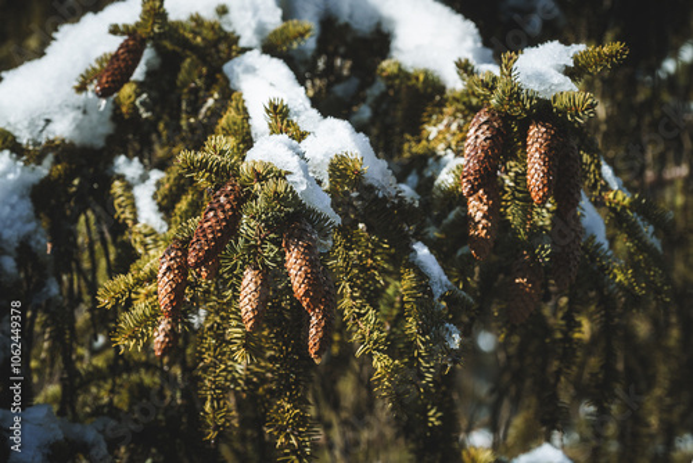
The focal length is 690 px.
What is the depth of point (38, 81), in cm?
100.8
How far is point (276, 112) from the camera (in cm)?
81.9
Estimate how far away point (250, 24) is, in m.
1.012
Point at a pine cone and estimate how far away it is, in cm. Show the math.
Pixel: (322, 320)
Edges: (316, 362), (326, 269)
Span in the image = √((326 − 316)² + (362 − 269)²) = 94 px
Real span ≈ 9.3 cm
Depth = focal length × real span / span in the image = 690 × 9.3 / 94 = 68.3 cm
